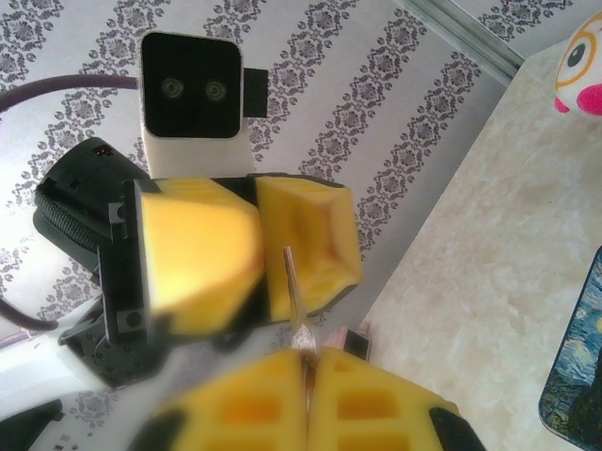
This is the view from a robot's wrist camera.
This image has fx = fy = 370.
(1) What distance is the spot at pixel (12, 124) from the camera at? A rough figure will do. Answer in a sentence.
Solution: The spot at pixel (12, 124) sits about 613 millimeters away.
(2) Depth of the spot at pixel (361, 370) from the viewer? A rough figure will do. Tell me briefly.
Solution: Approximately 78 millimeters.
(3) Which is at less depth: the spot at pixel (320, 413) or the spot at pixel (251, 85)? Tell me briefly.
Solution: The spot at pixel (320, 413).
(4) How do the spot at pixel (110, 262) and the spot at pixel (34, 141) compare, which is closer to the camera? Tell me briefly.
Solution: The spot at pixel (110, 262), I think.
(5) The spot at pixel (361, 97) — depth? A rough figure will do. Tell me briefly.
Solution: Somewhere near 684 millimeters.
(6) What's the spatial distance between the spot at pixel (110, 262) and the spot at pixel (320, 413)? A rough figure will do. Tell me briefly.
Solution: Looks like 121 millimeters.
